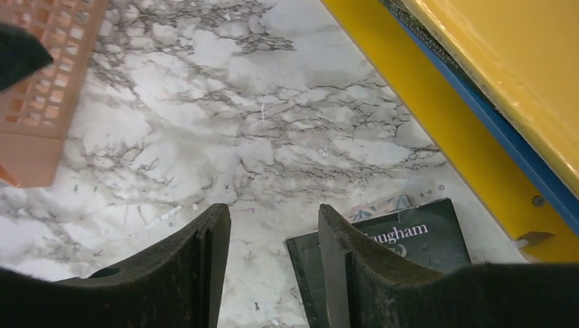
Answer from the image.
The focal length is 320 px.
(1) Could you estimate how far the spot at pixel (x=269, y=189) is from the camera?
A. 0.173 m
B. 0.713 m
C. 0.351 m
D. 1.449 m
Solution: C. 0.351 m
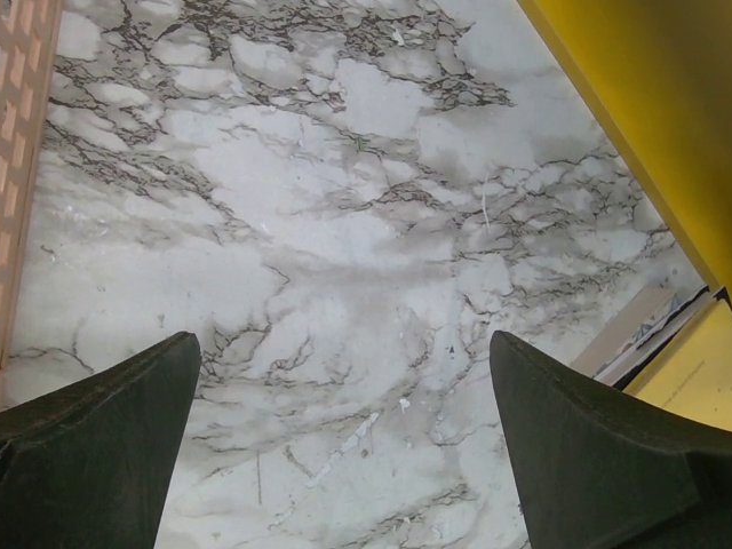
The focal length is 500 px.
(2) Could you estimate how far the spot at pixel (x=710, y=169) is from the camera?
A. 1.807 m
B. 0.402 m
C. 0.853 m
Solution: B. 0.402 m
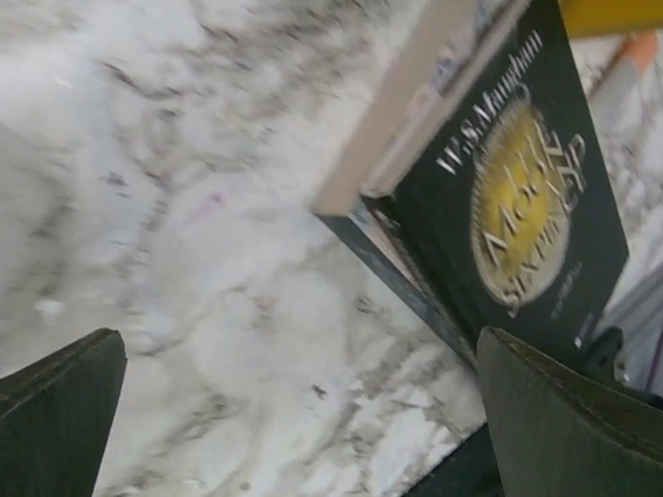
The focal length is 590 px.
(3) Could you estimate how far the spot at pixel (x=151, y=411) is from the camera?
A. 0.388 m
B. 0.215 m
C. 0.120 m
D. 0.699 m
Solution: B. 0.215 m
